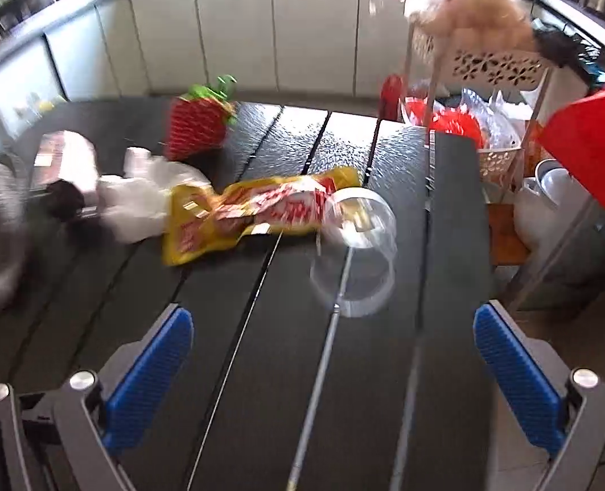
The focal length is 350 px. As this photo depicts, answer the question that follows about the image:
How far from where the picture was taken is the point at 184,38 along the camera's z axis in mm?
1507

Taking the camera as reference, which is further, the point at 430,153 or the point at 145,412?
the point at 430,153

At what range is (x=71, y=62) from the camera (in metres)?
1.129

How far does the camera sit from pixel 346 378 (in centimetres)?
21.8

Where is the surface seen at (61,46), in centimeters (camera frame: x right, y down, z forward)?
(-104.0, -77.5, 103.0)

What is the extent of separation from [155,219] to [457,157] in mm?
311

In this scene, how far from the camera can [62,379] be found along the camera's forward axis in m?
0.213

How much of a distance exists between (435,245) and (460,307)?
60 millimetres

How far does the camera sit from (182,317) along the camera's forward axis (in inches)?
4.28

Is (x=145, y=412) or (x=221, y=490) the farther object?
(x=221, y=490)

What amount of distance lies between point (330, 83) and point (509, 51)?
1.166m

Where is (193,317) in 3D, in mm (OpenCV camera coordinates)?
(-81, 54, 249)

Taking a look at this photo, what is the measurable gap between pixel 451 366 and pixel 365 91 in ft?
5.333

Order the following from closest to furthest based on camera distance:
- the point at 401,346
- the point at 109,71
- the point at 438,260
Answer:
the point at 401,346, the point at 438,260, the point at 109,71

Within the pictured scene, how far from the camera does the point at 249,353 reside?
9.14 inches

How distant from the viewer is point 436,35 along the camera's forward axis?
53.1 centimetres

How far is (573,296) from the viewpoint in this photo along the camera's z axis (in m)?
0.752

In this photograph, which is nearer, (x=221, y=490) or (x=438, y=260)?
(x=221, y=490)

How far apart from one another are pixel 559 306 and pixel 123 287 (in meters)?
1.066

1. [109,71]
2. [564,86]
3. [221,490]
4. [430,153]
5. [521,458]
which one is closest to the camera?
[221,490]

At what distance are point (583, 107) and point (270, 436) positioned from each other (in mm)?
587

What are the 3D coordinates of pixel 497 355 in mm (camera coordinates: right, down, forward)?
(56, 34, 89)

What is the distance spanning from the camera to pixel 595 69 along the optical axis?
47.5cm
